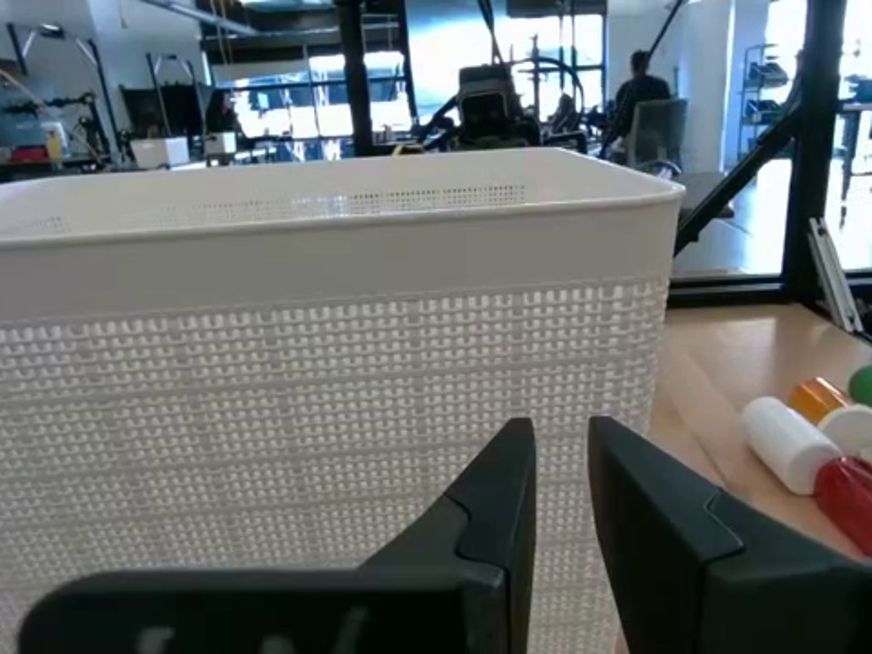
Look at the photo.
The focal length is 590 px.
Query: At what distance from the camera does the white cylinder at 789,442 appear? A rough figure will do.
Result: 15 inches
Query: Before the grasp: does the white cylinder at 789,442 fit within a 3 inches grip aperture?
Result: yep
